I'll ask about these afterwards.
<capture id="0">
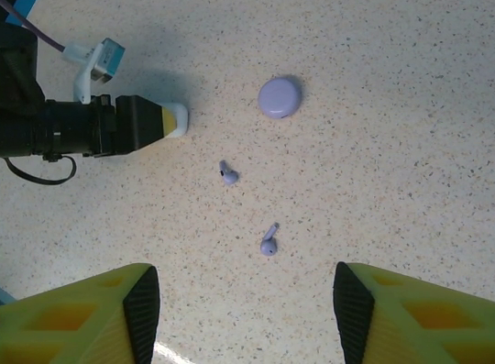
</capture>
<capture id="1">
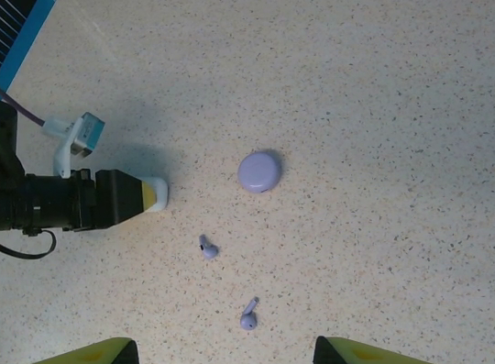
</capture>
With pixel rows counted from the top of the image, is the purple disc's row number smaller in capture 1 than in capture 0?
No
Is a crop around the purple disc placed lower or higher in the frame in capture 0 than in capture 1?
Higher
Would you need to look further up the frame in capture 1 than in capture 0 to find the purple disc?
No
